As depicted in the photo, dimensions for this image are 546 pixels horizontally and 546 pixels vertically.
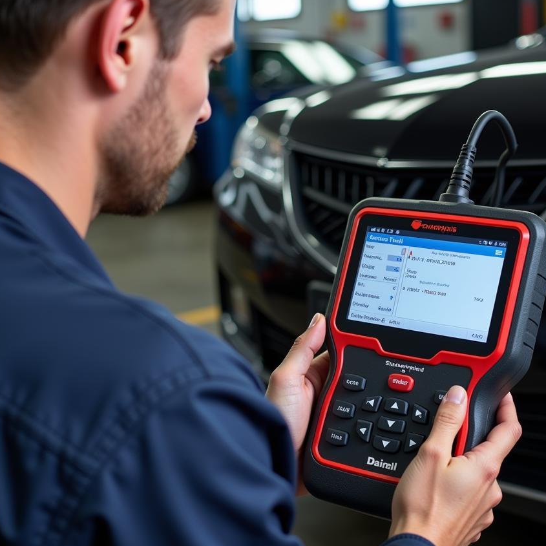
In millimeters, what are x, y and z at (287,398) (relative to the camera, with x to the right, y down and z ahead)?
(18, 157, 1109)

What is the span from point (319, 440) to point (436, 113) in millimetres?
816

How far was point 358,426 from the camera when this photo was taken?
1.06 metres

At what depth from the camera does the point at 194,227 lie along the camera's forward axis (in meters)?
5.64

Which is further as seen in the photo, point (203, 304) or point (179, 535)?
point (203, 304)

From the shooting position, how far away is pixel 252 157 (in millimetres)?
2165

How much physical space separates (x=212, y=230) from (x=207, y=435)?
502 centimetres

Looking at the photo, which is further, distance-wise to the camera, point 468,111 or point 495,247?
point 468,111

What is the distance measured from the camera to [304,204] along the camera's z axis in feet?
6.29

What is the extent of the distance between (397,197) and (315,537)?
773 mm

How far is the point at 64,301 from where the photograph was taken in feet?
2.06

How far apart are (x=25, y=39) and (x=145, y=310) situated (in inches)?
9.7

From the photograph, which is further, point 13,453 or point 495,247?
point 495,247

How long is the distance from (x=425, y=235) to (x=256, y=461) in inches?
21.2

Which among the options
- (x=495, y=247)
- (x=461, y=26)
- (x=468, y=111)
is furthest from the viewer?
(x=461, y=26)

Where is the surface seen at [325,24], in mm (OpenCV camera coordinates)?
(867, -4120, 14583)

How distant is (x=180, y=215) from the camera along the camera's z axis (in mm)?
6100

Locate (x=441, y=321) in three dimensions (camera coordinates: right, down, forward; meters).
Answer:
(0.21, 0.06, 1.08)

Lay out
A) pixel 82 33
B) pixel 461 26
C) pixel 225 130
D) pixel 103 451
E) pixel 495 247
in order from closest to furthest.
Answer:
pixel 103 451 → pixel 82 33 → pixel 495 247 → pixel 225 130 → pixel 461 26

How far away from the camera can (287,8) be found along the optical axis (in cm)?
1482

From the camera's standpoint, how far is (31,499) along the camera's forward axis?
1.89ft

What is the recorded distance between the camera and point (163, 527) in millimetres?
587

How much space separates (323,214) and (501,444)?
95cm
